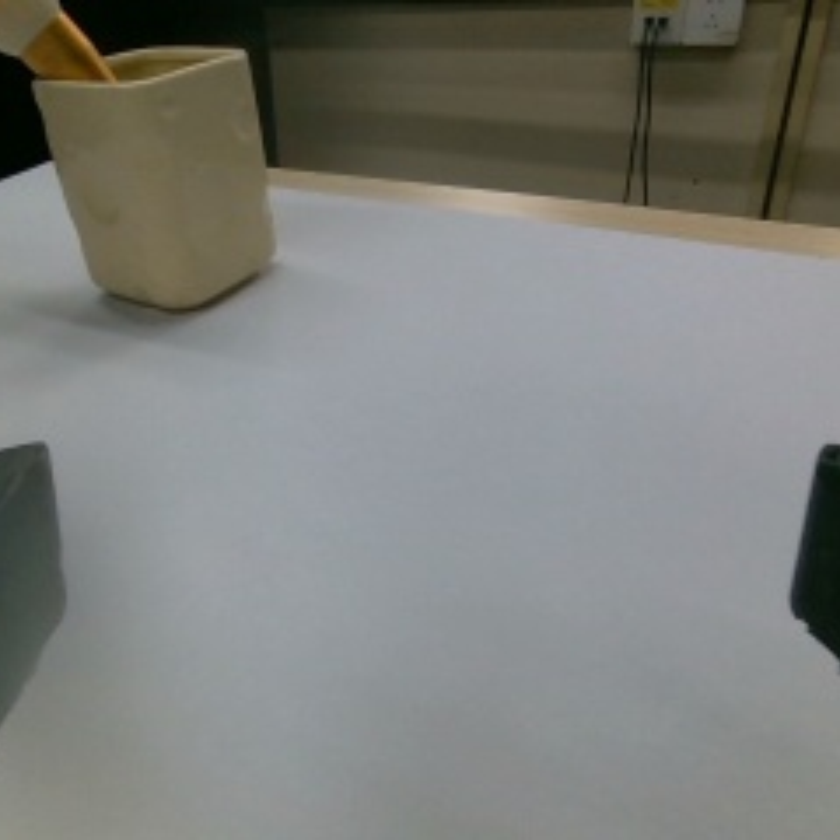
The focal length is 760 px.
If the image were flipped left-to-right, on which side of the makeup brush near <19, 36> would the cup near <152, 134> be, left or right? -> left
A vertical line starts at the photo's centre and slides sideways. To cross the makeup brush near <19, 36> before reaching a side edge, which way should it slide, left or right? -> left
